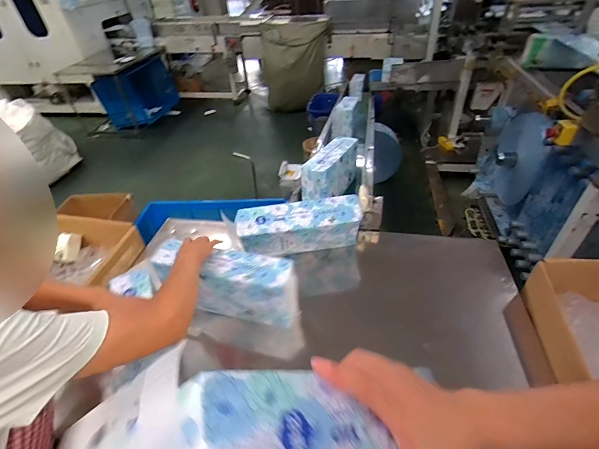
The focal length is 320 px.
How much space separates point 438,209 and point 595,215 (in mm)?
1233

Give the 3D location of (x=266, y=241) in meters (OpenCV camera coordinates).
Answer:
(-0.095, 0.050, 0.927)

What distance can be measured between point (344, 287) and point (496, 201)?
1.628m

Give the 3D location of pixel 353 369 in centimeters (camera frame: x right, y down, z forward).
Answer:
(5.0, 13.4, 29.7)

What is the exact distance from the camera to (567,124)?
4.090ft

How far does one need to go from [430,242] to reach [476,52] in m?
1.795

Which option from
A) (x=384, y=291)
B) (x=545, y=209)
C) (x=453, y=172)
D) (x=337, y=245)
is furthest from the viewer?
(x=453, y=172)

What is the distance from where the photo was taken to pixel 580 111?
136.2 cm

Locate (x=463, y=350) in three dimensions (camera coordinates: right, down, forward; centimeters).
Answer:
(54.8, 42.1, 108.4)

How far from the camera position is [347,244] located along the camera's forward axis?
101.9 cm

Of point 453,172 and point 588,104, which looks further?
point 453,172

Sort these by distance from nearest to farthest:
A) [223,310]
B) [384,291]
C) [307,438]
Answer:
[307,438] < [223,310] < [384,291]

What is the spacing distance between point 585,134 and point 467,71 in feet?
5.054

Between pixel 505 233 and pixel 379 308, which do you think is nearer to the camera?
pixel 379 308

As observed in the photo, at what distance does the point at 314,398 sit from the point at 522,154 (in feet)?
6.999

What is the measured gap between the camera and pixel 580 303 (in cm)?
83.8

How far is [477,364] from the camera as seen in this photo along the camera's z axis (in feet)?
3.514

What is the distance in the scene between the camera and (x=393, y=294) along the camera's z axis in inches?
45.61

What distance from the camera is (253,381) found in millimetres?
222

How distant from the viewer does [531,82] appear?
1.572 metres

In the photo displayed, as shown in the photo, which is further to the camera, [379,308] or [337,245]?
[379,308]

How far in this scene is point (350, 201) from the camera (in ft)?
3.043

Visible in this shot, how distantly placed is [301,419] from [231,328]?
746 mm
